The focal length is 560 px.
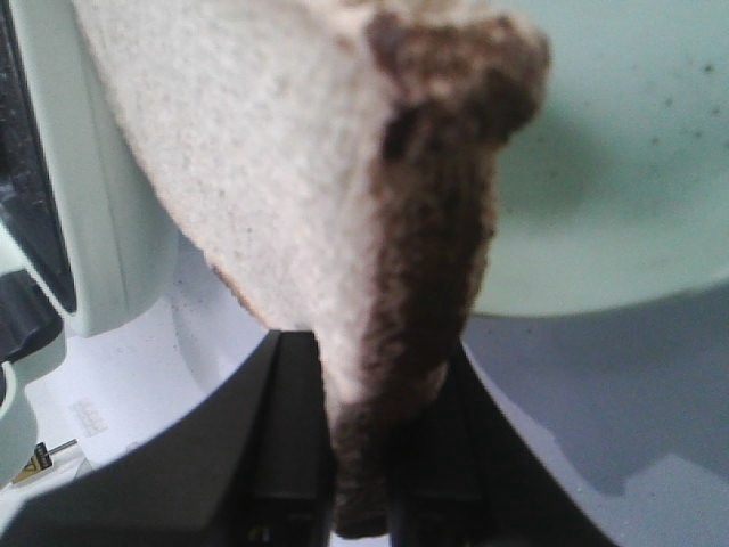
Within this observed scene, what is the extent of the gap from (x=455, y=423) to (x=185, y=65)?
74 millimetres

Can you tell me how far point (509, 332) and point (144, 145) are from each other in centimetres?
10.9

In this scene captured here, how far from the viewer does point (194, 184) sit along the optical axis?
0.416 feet

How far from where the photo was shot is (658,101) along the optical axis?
3.55 inches

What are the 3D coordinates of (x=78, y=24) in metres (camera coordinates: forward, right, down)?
(0.161, -0.081, -0.064)

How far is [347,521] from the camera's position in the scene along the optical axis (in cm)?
10.1

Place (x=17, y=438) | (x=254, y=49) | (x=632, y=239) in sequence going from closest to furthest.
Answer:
(x=254, y=49)
(x=632, y=239)
(x=17, y=438)

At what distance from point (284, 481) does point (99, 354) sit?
0.413 meters

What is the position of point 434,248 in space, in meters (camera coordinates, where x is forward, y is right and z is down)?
(0.062, 0.008, 0.000)

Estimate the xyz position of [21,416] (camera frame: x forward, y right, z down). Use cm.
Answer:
(21.0, -12.7, 6.1)

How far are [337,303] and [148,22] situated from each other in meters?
0.070

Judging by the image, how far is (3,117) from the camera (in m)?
0.199

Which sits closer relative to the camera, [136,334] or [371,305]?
[371,305]

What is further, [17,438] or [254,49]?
[17,438]

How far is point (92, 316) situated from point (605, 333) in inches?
6.51

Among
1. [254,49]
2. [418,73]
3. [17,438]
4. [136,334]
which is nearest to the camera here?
[418,73]

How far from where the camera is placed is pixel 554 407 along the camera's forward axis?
12.8 cm

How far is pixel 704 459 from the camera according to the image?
0.106 meters

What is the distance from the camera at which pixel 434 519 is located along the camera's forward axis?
0.244ft

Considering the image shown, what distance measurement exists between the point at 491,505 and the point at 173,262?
0.182m

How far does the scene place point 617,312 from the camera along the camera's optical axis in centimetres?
11.0

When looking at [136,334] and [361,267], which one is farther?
[136,334]

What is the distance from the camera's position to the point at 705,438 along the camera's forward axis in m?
0.104
